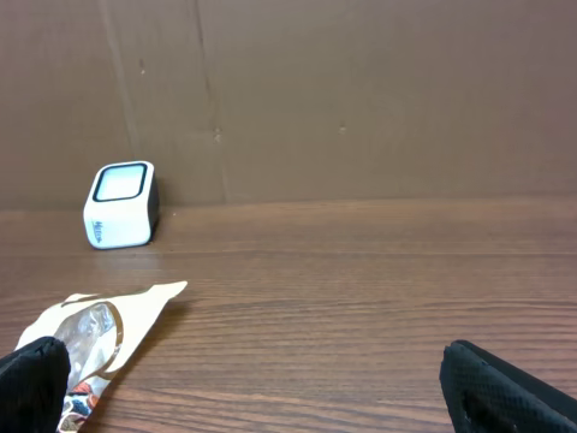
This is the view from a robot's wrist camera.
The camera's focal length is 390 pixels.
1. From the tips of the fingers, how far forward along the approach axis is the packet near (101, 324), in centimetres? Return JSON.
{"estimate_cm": 19.7}
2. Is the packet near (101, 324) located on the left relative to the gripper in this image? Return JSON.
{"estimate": true}
